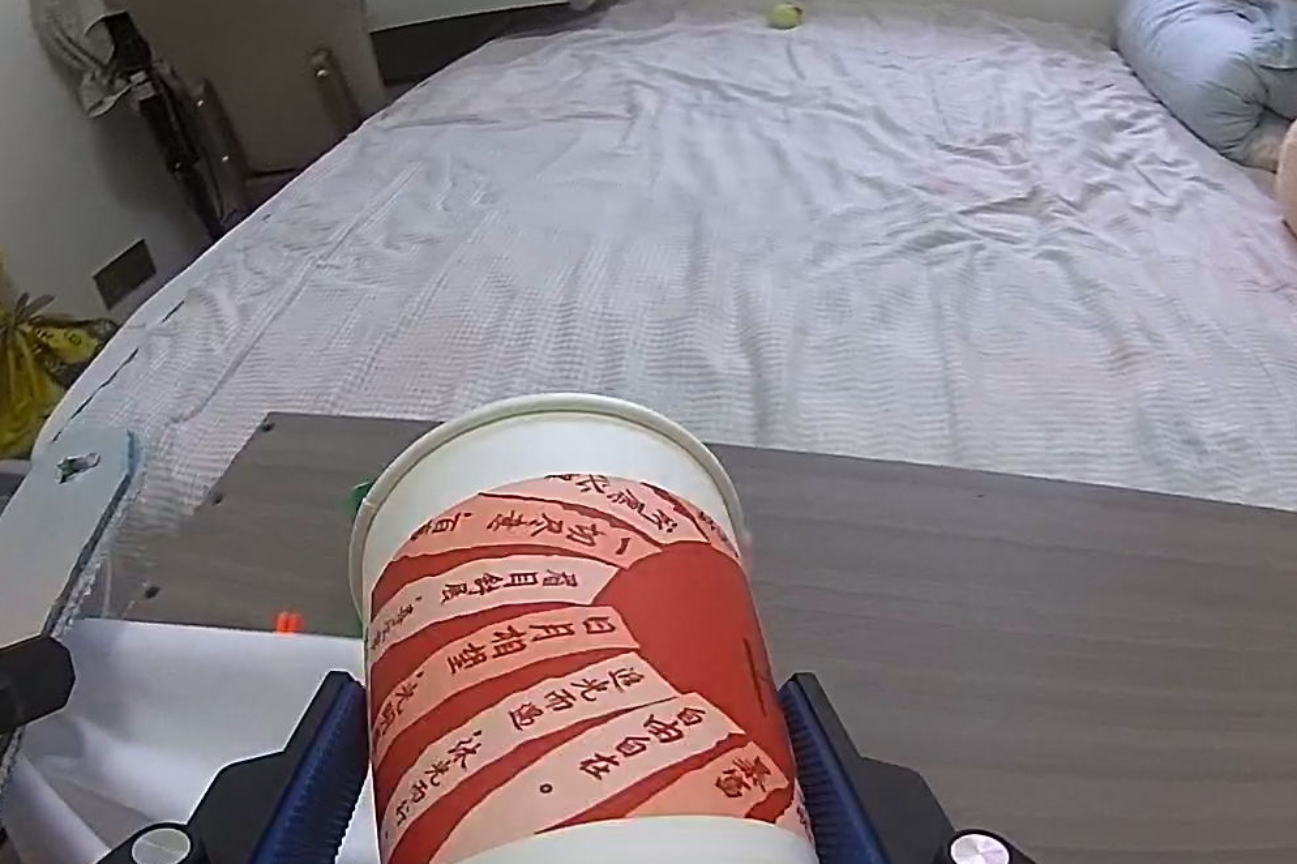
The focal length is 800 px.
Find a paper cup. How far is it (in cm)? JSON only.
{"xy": [590, 804], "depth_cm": 7.9}
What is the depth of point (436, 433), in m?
0.125
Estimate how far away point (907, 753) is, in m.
0.215
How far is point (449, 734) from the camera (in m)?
0.089
